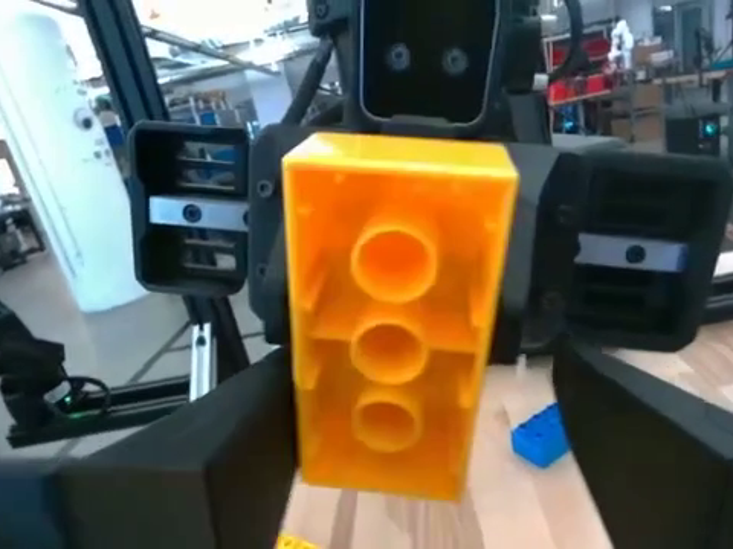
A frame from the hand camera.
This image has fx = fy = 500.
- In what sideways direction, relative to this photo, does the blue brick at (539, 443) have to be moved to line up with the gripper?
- Left
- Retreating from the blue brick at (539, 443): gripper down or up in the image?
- Up
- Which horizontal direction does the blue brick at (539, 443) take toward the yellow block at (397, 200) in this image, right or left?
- Left
